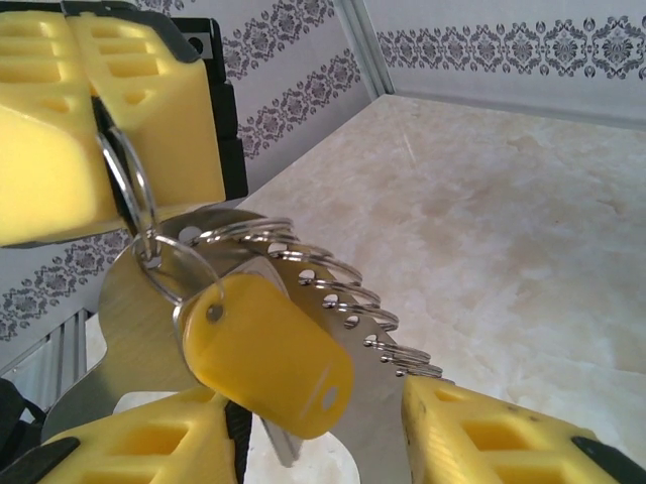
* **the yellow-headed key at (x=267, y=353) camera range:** 80 mm
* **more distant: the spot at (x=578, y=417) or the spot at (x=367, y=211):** The spot at (x=367, y=211)
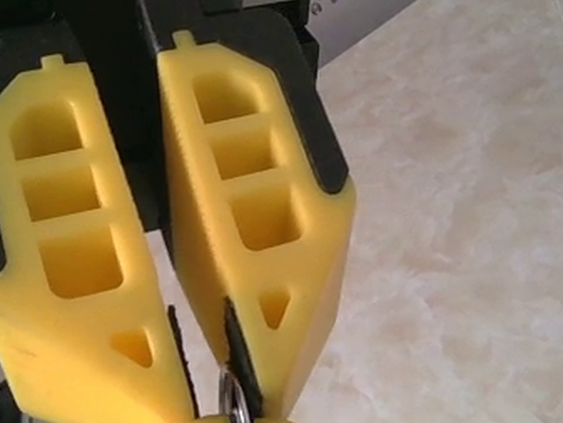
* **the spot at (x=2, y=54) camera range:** 109 mm
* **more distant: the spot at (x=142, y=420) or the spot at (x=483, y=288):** The spot at (x=483, y=288)
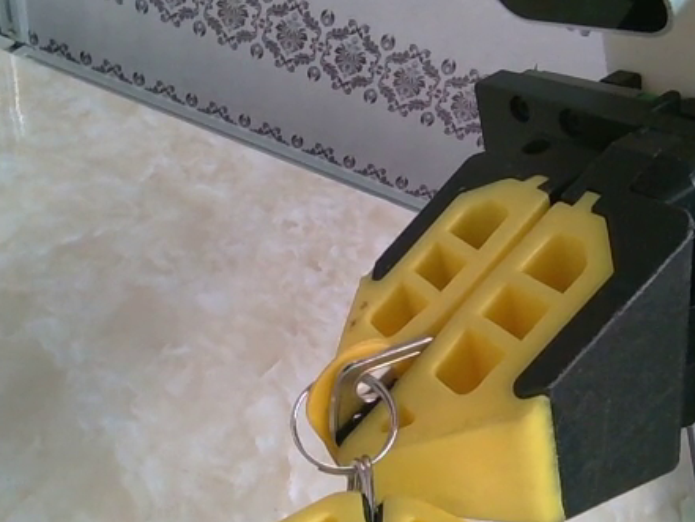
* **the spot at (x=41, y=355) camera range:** 376 mm
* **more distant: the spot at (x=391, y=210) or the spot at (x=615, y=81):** The spot at (x=391, y=210)
